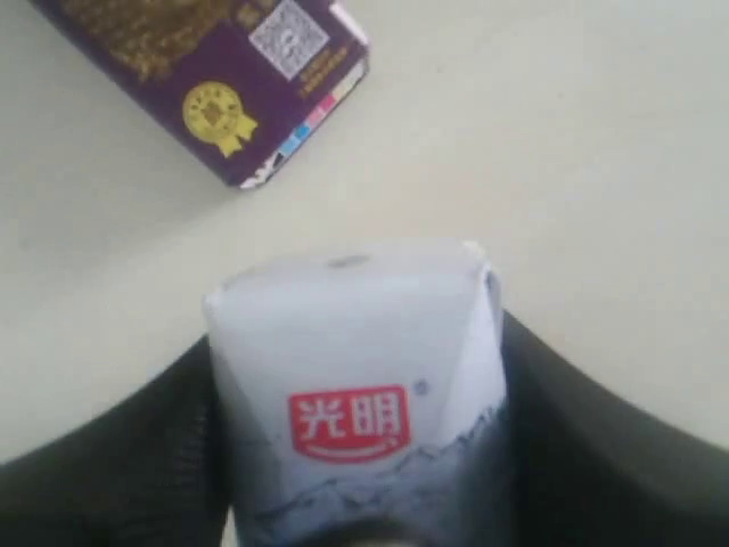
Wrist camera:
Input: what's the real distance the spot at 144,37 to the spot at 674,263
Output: ~6.7 in
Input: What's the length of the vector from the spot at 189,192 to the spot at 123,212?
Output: They're about 0.8 in apart.
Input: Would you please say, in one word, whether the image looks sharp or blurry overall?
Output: Blurry
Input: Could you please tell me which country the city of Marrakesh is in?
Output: Morocco
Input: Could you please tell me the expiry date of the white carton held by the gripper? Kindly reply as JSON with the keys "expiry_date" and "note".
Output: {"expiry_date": null, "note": "The expiry date can't be told from this photo."}
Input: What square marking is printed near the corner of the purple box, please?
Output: A QR code
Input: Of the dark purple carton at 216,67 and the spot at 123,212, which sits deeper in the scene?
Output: The spot at 123,212 lies farther out.
